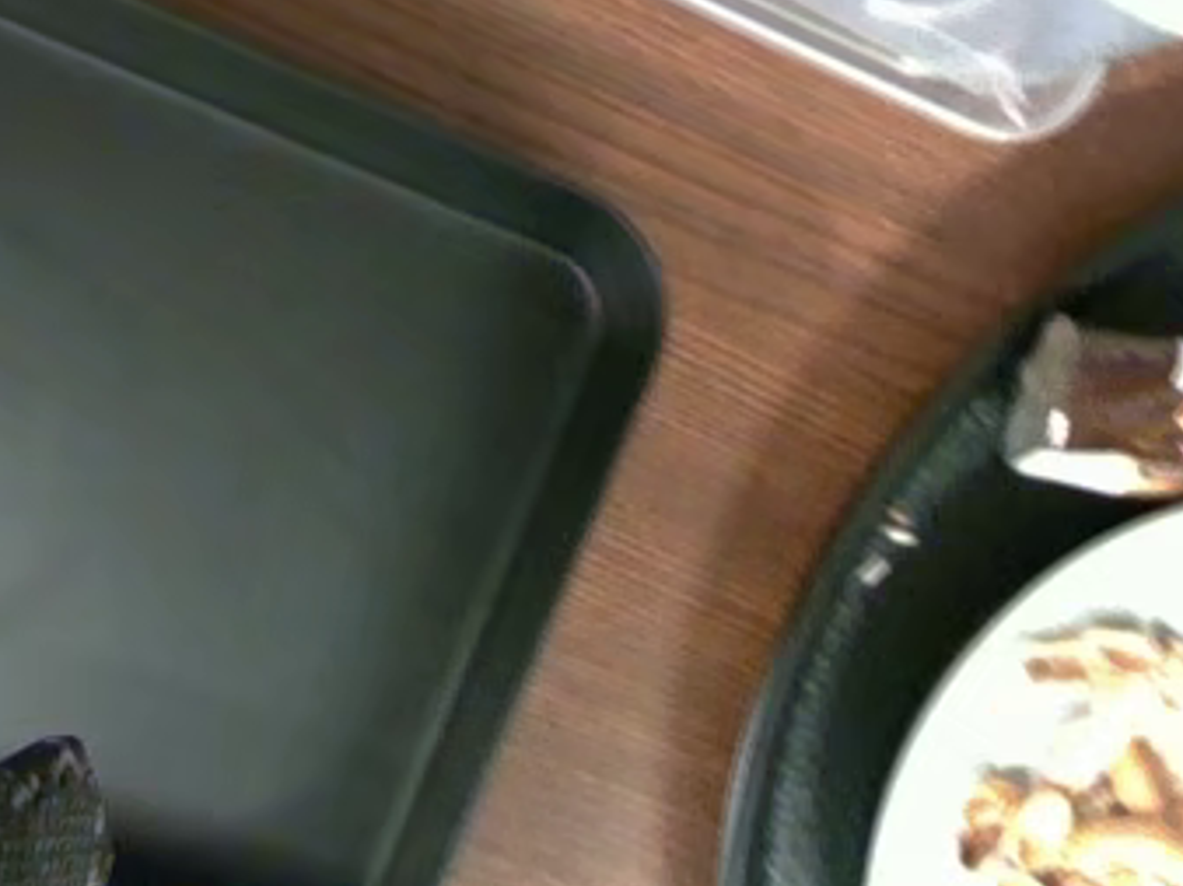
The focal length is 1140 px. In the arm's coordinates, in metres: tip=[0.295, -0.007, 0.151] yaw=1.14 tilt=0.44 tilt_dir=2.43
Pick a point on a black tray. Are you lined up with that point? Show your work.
Black tray: at (96, 372)
Where the gripper would land: (566, 525)
Gap right in the image ~ -0.099 m
Gap up in the image ~ 0.031 m
Image right, in the arm's axes = (cos(yaw), sin(yaw)) = (cos(1.14), sin(1.14)) = (0.418, 0.909)
Image up, in the arm's axes = (-sin(yaw), cos(yaw)) = (-0.909, 0.418)
Move = gap right * image right + gap up * image up = -0.099 * (0.418, 0.909) + 0.031 * (-0.909, 0.418) = (-0.070, -0.077) m
Goal = tip + move = (0.295, -0.007) + (-0.070, -0.077) = (0.225, -0.084) m
Length of the move = sqrt((-0.070)**2 + (-0.077)**2) = 0.104 m
Lined up (within 0.02 m)? 0.104 >= 0.02, so no
